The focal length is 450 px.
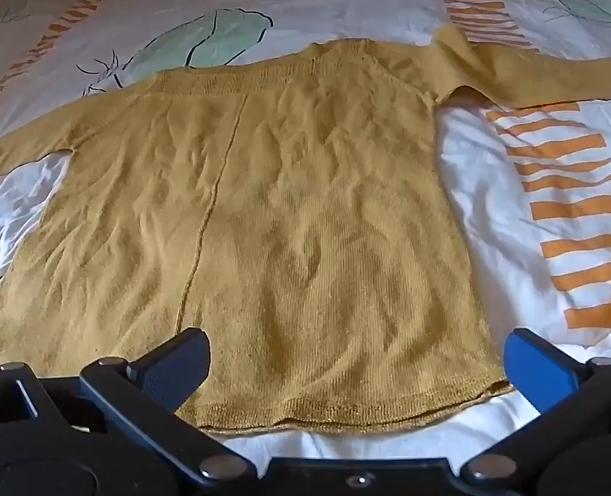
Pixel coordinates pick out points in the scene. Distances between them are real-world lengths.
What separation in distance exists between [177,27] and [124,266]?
569mm

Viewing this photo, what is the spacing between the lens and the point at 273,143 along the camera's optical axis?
1.369 feet

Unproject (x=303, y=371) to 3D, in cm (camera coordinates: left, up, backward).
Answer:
(0.2, -7.3, -26.3)

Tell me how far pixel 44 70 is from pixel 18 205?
0.425m

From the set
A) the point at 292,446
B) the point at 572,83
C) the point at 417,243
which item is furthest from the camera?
the point at 572,83

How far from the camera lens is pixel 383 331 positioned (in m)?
0.270

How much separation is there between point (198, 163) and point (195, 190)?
4.0 centimetres

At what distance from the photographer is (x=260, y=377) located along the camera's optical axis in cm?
26.1

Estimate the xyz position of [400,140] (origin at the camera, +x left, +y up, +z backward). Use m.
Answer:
(-0.084, 0.096, -0.393)

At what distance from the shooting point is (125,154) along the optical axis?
46.0 centimetres

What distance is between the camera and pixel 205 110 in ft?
1.615

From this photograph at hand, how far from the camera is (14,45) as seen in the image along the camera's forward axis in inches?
32.41

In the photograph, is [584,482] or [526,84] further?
[526,84]

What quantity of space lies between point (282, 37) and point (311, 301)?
0.460 m

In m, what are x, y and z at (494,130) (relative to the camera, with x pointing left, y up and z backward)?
(-0.177, 0.112, -0.394)

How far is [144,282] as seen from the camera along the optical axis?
0.329 meters

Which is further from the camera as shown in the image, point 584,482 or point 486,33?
point 486,33

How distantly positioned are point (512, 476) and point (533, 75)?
49.4 cm

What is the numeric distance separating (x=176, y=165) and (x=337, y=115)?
16.6 cm

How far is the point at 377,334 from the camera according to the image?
0.270 m

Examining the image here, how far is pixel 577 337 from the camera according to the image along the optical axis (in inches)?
9.58

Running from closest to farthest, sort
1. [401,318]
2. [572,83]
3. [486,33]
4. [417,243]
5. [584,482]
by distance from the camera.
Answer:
[584,482]
[401,318]
[417,243]
[572,83]
[486,33]

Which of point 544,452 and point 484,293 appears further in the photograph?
point 484,293
